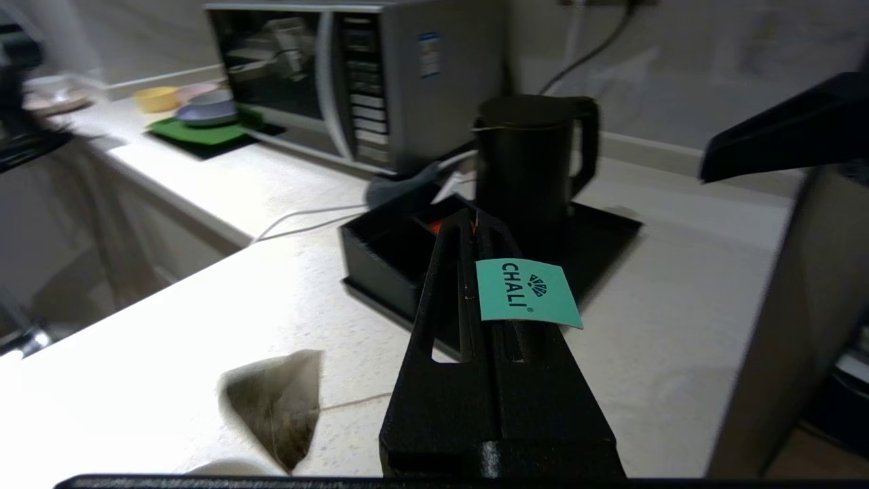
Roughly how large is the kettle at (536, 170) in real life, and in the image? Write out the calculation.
Real size ≈ 19.1 cm
Edges: (536, 95), (536, 249)
Size in pixels = 249 − 95 = 154 px
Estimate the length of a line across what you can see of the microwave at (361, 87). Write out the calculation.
Real size ≈ 54.3 cm
Edges: (229, 87), (502, 87)
Size in pixels = 502 − 229 = 273 px
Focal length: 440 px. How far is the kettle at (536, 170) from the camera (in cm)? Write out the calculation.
Depth = focal length × real size ÷ size in pixels = 440 × 19.1 ÷ 154 = 54.6 cm
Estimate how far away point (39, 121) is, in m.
1.089
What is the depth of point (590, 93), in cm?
81.1
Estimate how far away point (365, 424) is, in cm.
39.0
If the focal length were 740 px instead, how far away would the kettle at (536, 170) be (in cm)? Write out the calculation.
Depth = focal length × real size ÷ size in pixels = 740 × 19.1 ÷ 154 = 91.8 cm
